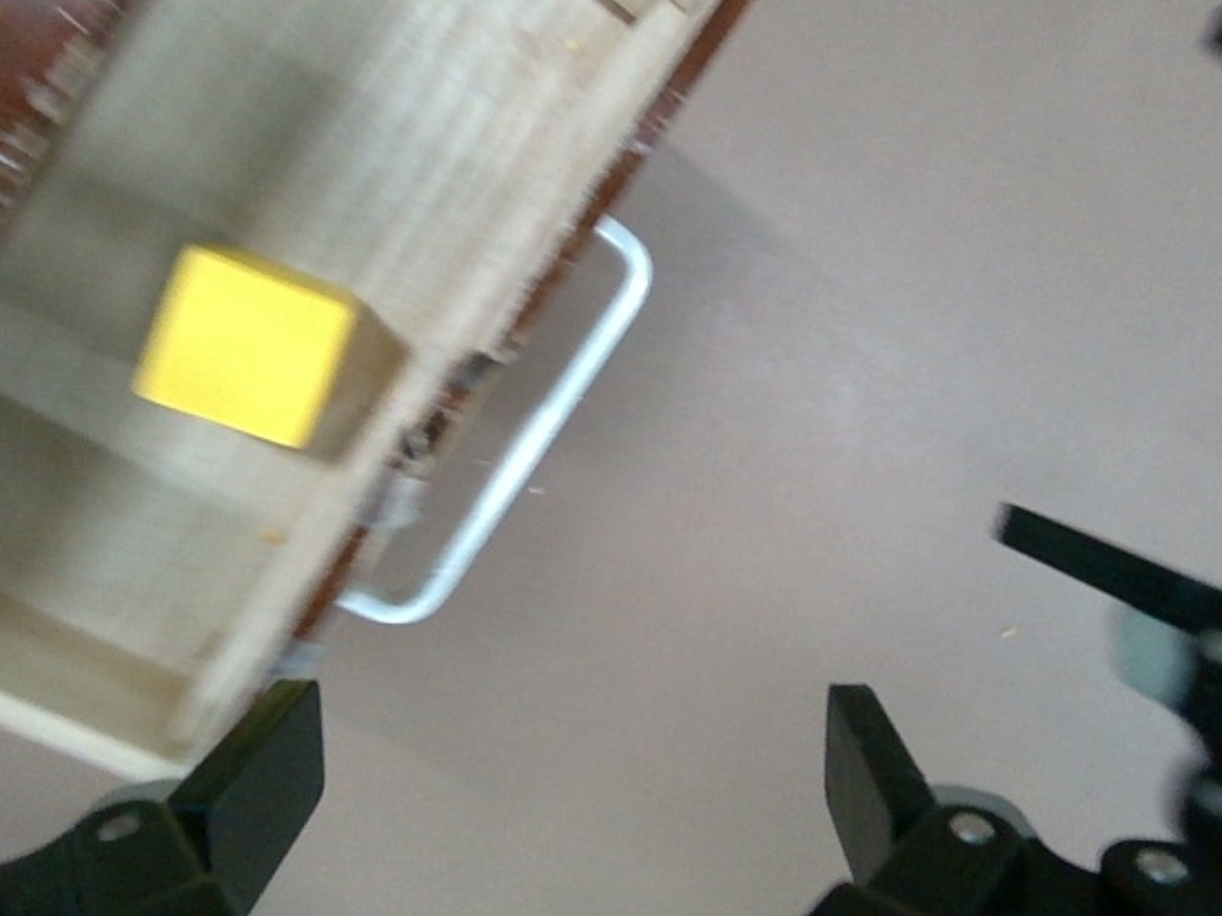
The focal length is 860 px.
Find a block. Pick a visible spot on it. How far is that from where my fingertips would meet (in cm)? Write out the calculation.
Where the fingertips would meet: pixel (574, 729), depth ≈ 16.4 cm
Block: pixel (269, 351), depth ≈ 26.4 cm
Ahead = object depth − fingertip depth = 26.4 − 16.4 = 10.0 cm
Right of the fingertips ≈ -10.0 cm
Down from the fingertips ≈ -7.8 cm
Distance = √(ahead² + right² + down²) = √(10.0² + (-10.0)² + (-7.8)²) = 16.2 cm
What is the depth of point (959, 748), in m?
0.55
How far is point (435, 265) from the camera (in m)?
0.32
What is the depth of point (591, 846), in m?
0.51
